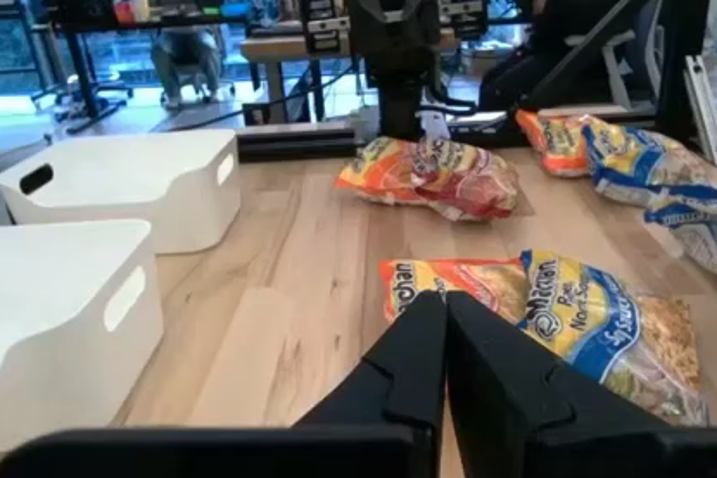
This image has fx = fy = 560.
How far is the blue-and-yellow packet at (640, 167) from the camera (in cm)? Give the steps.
Physical span ~ 12.0 cm
Edge pixels: (588, 158), (707, 179)
Apparent span = sqrt((707 - 588)**2 + (179 - 158)**2) = 121 px
Depth = focal length * physical span / apparent span = 560 * 12.0 / 121 = 55.5 cm
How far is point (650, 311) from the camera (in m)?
0.336
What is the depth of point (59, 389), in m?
0.294
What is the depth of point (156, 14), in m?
3.434
